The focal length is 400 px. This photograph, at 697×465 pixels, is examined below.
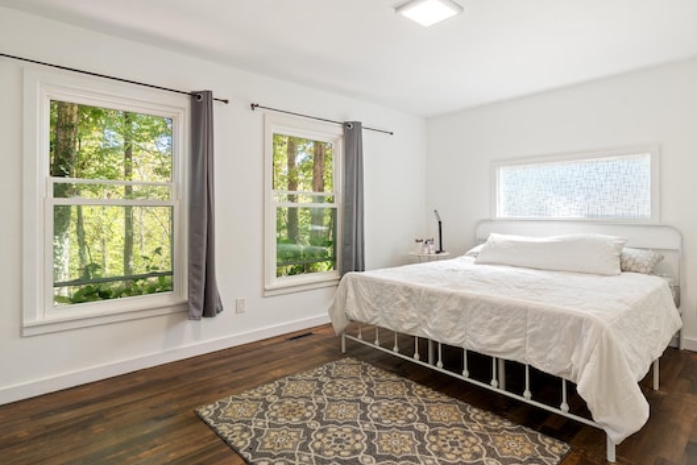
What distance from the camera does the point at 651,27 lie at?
8.21 feet

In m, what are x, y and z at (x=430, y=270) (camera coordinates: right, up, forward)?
(0.68, -0.31, 3.22)

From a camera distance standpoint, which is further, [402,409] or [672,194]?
[672,194]

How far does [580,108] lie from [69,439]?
4.59 m

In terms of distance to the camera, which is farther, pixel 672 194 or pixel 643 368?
pixel 672 194

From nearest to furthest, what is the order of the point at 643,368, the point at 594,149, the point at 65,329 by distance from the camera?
1. the point at 643,368
2. the point at 65,329
3. the point at 594,149

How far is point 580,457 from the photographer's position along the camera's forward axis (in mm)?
1813

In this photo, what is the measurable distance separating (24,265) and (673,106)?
4.96m

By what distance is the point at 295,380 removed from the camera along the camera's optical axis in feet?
9.12

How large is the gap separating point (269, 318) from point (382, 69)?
2.49 meters

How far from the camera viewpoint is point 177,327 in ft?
10.8

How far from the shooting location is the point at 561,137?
3.84 m

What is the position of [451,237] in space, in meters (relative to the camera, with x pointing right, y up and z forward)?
(1.29, -0.06, 4.87)

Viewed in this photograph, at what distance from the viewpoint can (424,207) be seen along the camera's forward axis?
519 centimetres

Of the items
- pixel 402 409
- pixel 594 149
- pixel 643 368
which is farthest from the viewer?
pixel 594 149

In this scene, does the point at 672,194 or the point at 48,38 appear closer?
the point at 48,38

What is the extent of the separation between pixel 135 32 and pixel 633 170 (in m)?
4.19

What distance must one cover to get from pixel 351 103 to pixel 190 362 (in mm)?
2958

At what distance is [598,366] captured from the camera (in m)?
1.72

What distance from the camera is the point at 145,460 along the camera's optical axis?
1.96 meters

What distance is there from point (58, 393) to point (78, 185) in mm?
1378

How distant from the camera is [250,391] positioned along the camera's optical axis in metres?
2.63

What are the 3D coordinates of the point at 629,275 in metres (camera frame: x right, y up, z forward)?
(2.12, -0.33, 2.86)
